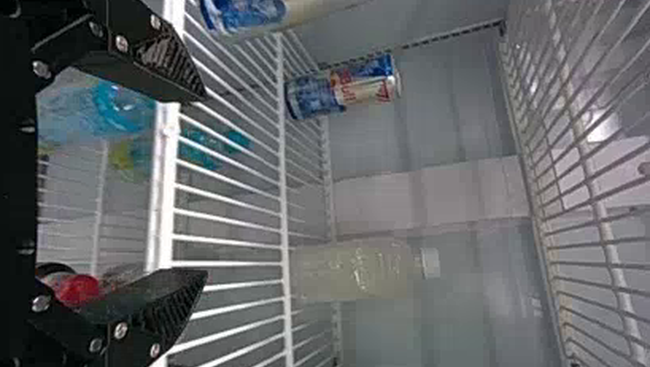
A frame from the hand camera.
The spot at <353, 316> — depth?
19.5 inches
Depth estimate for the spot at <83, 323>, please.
4.2 inches
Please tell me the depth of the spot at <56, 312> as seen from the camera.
3.8 inches
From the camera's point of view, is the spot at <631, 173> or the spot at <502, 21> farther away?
the spot at <502, 21>
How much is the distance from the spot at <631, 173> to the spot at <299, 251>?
15.9 inches
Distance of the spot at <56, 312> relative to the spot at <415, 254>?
11.4 inches
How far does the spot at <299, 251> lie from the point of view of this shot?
14.9 inches
